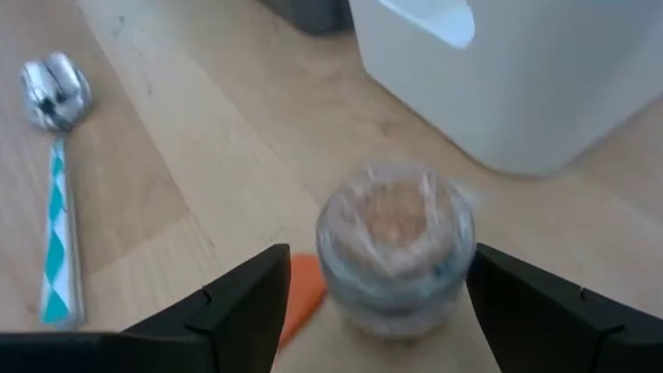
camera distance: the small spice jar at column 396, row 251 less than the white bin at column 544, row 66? yes
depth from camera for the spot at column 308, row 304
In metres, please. 0.13 m
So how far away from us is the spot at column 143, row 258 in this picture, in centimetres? 15 cm
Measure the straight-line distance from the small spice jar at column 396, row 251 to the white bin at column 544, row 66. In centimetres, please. 7 cm
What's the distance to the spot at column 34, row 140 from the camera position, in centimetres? 21 cm
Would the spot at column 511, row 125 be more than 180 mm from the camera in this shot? no
